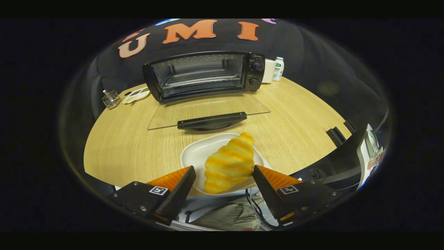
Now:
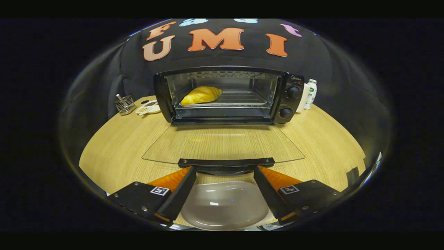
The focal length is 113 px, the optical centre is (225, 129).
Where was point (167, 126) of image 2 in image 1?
[156, 106]
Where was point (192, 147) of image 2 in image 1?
[182, 116]
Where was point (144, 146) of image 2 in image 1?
[141, 125]
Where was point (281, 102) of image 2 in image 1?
[248, 74]
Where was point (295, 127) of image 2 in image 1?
[265, 93]
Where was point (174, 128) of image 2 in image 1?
[163, 105]
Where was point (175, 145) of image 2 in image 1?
[168, 116]
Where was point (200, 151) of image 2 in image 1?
[189, 117]
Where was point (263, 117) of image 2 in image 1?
[235, 87]
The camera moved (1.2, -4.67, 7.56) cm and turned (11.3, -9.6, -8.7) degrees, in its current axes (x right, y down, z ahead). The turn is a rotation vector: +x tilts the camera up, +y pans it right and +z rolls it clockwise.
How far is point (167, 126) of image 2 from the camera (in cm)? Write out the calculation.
In image 1: (156, 106)
Lens distortion: too large to triangulate
Depth ≈ 34.6 cm
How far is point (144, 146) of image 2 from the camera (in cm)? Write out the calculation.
In image 1: (141, 125)
Lens distortion: too large to triangulate
Depth ≈ 26.6 cm
